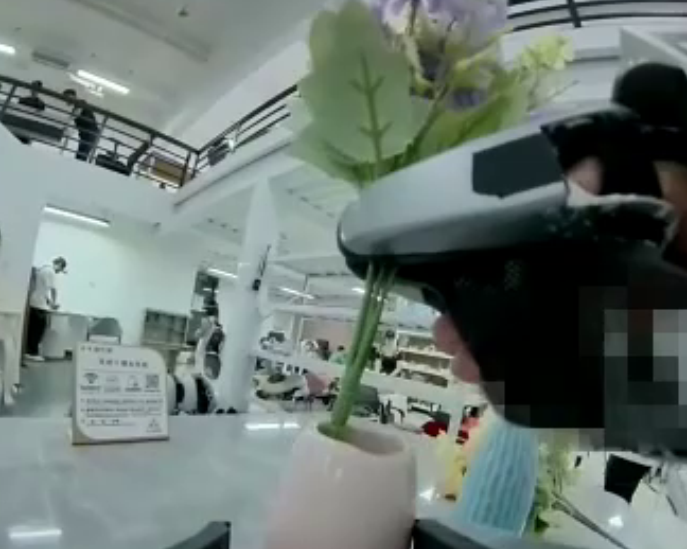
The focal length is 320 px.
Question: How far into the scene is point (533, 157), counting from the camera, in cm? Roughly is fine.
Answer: 9 cm

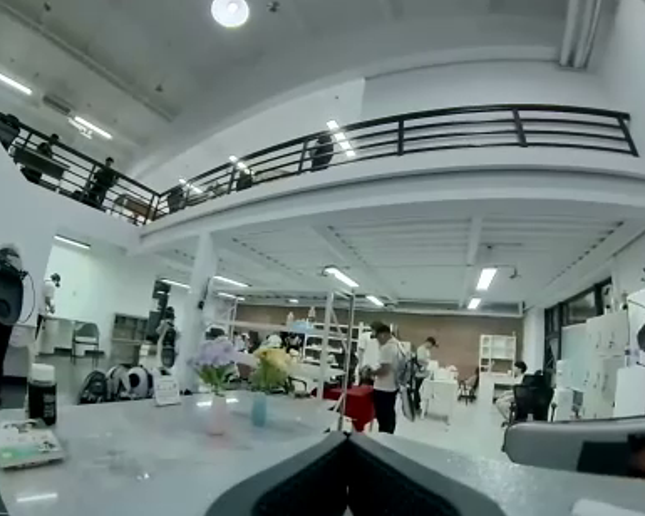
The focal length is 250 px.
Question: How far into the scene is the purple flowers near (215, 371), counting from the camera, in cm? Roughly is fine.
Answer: 68 cm

